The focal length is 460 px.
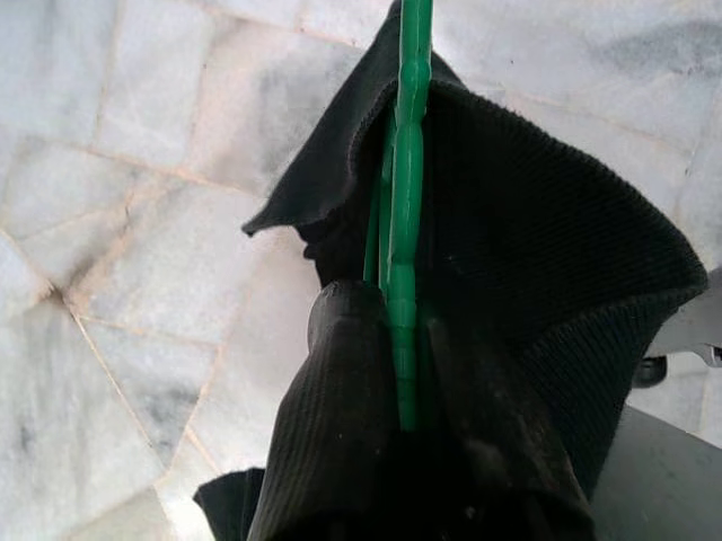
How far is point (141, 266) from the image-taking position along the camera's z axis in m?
0.654

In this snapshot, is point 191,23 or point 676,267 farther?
point 191,23

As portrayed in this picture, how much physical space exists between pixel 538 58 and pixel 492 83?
7.4 cm

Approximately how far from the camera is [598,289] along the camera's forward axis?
3.15 inches

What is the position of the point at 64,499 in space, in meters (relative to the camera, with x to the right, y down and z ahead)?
(-0.416, 0.322, 0.631)

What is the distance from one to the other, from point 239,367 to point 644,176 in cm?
61.8

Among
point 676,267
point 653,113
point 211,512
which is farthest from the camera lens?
point 653,113

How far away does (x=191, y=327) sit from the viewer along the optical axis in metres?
0.645

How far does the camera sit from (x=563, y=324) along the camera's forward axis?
0.268 feet

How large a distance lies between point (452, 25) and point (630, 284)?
666 millimetres

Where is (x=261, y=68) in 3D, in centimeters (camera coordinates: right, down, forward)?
(-14.7, -29.1, 65.4)

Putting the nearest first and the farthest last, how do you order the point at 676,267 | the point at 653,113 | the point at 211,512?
1. the point at 676,267
2. the point at 211,512
3. the point at 653,113

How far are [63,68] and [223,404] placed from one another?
0.553 meters

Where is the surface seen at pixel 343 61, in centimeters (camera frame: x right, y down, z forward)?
(-2.8, -29.7, 64.6)

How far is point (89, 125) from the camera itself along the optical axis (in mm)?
668

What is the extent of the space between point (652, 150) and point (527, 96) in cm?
18.6

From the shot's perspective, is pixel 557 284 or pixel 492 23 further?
pixel 492 23

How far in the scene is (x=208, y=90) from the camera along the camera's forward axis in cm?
65.8

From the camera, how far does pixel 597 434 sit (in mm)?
78

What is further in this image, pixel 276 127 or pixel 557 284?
pixel 276 127

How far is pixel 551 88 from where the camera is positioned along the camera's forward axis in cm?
62.8

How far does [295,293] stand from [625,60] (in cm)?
56.3

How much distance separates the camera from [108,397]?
0.646 metres
